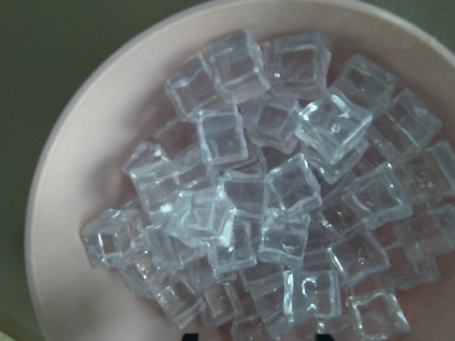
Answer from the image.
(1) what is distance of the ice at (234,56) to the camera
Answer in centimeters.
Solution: 14.2
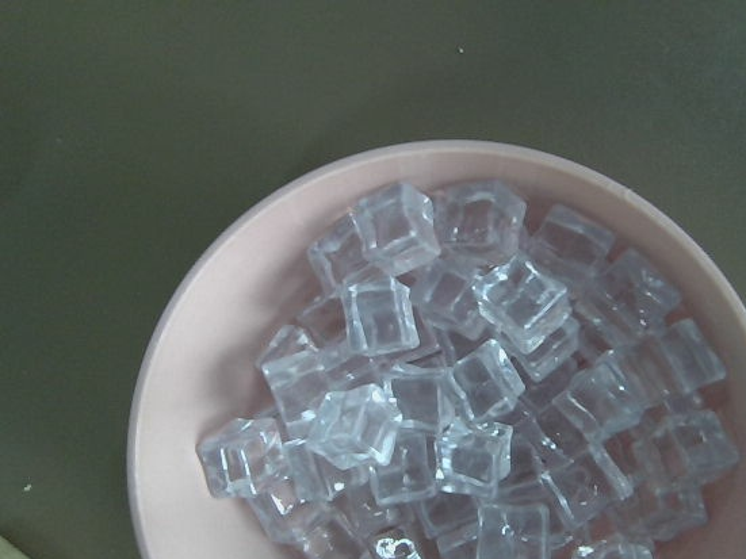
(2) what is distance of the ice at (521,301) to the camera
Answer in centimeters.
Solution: 20.7
